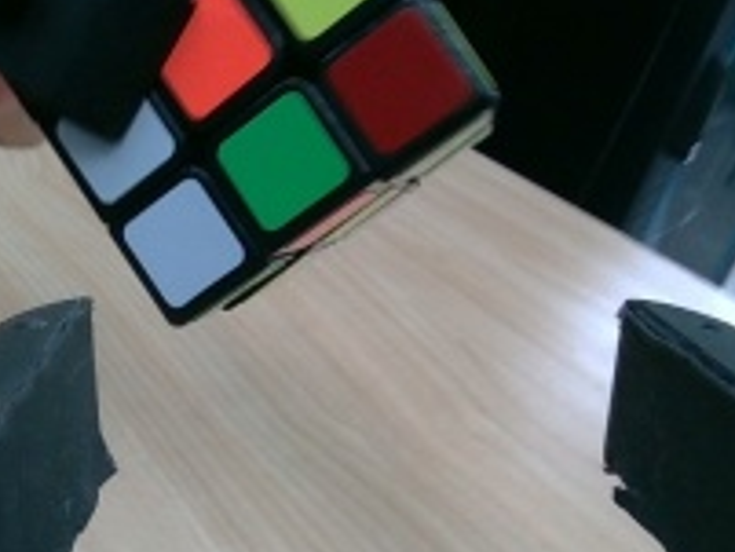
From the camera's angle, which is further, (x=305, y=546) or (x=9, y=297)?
(x=9, y=297)

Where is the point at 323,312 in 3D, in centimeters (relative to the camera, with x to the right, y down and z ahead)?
(-2.1, 1.7, 36.8)

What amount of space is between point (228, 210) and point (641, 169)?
1354mm

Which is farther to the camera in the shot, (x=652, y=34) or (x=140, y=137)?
(x=652, y=34)

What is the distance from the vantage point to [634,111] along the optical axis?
4.382 ft

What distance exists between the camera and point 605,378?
1.265ft

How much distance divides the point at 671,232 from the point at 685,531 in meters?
1.79

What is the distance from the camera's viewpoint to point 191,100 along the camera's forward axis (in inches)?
4.30

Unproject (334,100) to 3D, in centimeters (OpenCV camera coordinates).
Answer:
(-0.5, -2.3, 10.6)

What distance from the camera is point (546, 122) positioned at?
1.38 m

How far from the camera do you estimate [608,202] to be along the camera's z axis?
1.40 m

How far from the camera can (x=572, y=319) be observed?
433 mm

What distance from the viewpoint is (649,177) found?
1369 millimetres

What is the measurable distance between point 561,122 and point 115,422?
1222mm

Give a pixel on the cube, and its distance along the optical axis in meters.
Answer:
(279, 67), 0.107 meters

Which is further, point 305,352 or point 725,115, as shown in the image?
point 725,115

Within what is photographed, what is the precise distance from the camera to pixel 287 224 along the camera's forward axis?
0.11 m

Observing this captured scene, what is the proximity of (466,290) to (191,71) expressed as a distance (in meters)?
0.33
